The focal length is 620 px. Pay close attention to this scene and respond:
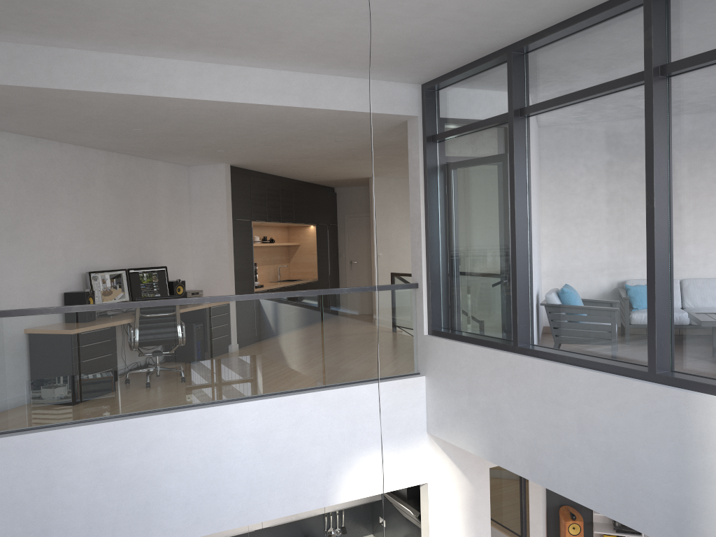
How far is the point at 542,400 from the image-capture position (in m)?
4.59

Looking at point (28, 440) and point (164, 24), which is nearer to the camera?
point (164, 24)

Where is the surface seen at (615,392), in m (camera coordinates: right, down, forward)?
(1.66, 0.80, 3.99)

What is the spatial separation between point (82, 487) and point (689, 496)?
13.6 ft

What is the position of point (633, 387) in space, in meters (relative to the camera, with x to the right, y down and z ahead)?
(1.72, 0.74, 3.86)

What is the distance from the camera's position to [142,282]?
7769mm

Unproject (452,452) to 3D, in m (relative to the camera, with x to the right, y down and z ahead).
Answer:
(0.94, 1.84, 6.18)

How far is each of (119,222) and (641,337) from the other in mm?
6035

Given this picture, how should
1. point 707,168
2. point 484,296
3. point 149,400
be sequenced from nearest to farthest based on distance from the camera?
point 707,168 < point 149,400 < point 484,296

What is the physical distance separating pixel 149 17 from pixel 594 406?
12.7ft

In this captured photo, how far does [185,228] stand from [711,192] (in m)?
7.00

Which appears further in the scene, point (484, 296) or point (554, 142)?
point (484, 296)

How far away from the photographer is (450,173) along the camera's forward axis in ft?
18.9

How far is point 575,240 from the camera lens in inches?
175

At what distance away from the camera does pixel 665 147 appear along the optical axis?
375cm

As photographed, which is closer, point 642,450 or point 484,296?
point 642,450

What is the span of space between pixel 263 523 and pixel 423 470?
256 centimetres

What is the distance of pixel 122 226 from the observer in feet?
25.0

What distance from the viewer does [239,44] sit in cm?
458

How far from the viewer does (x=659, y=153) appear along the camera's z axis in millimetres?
3728

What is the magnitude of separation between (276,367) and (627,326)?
9.44 ft

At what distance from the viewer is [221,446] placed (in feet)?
16.8

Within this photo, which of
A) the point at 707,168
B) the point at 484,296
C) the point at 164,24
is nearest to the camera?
the point at 707,168
